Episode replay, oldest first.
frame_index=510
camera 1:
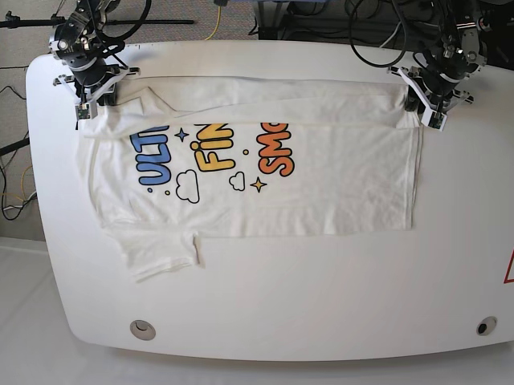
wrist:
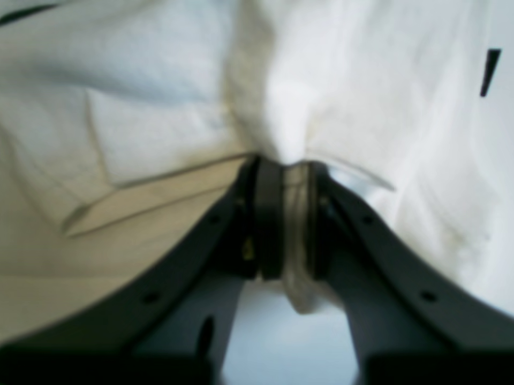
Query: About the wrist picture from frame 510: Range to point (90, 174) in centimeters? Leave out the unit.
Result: 13.0
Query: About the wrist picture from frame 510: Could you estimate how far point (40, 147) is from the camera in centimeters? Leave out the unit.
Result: 12.8
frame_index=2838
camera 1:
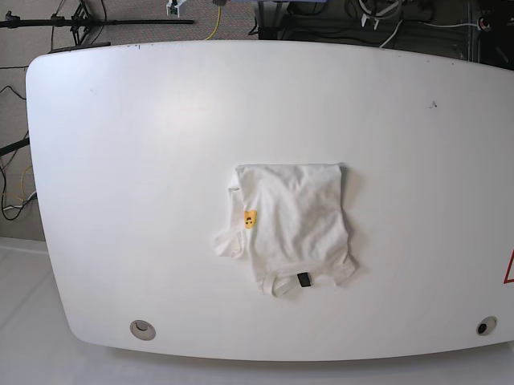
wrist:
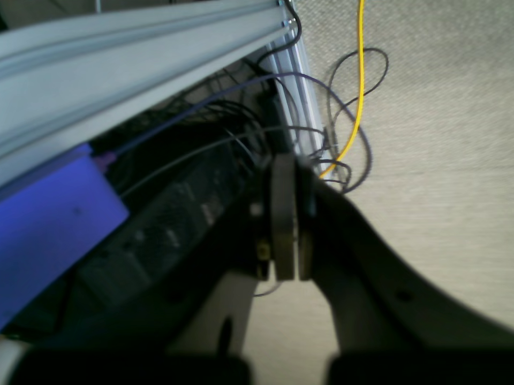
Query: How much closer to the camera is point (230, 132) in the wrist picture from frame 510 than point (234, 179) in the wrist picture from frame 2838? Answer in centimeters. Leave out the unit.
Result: 50.5
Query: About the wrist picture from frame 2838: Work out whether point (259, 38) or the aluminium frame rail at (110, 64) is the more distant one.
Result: point (259, 38)
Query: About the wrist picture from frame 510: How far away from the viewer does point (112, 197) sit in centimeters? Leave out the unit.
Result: 13.2
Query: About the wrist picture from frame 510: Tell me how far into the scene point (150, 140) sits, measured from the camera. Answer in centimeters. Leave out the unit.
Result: 12.6
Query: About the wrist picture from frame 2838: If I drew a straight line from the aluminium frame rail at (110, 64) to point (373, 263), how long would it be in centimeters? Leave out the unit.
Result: 19.4
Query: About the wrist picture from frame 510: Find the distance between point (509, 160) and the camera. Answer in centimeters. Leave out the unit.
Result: 14.1
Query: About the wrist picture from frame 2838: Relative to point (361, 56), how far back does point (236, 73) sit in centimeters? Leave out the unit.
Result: 9.2
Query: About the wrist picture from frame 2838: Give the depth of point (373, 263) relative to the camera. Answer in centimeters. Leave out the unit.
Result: 6.5
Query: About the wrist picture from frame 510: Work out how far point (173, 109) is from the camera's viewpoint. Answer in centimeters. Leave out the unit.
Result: 12.6
